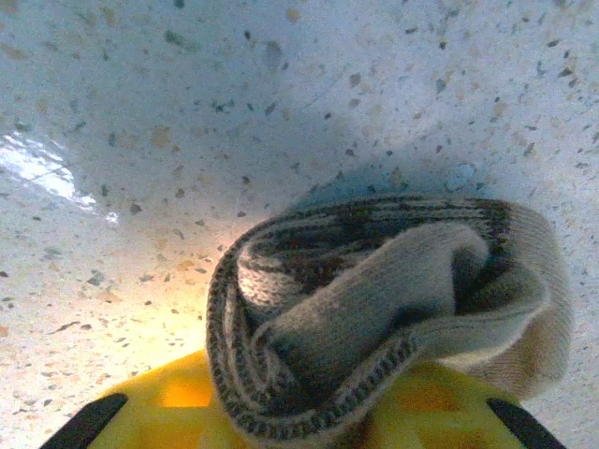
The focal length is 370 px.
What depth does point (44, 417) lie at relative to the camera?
0.103 m

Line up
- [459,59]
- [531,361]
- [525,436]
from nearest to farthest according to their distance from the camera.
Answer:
[525,436] → [459,59] → [531,361]

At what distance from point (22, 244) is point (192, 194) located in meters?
0.035

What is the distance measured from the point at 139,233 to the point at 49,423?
7.3 cm

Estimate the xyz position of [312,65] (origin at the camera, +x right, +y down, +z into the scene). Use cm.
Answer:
(0.2, -3.0, 6.8)

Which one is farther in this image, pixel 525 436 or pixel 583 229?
pixel 583 229

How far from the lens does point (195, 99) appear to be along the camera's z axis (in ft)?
0.217

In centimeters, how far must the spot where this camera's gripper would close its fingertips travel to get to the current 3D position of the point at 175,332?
3.5

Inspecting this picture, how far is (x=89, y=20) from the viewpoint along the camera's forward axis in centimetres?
5.6

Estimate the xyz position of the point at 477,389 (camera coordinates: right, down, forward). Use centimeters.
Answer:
(3.2, 3.0, 6.5)

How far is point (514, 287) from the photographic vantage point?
0.279ft

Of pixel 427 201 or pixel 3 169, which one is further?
pixel 427 201

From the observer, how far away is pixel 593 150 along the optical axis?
0.326 feet

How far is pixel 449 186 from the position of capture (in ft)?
0.307

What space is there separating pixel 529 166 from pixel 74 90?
0.106m

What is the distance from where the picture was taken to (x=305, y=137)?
7.6 cm

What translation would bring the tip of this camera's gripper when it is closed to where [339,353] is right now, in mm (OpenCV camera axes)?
(6, -10, -24)

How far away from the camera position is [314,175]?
8.1 cm

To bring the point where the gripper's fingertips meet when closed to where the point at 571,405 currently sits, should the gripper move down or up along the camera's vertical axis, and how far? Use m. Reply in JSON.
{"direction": "down", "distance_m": 0.074}

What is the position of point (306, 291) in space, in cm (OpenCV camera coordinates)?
(0.1, 1.4, 7.6)

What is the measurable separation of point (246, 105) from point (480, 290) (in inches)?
2.72

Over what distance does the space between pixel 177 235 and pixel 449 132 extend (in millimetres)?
66

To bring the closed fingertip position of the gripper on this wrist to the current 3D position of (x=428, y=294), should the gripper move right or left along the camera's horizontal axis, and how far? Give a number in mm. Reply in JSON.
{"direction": "right", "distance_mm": 25}

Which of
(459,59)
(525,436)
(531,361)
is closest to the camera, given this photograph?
(525,436)

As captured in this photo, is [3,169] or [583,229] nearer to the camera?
[3,169]

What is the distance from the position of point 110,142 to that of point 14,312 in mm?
48

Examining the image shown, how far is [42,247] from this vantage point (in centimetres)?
7.4
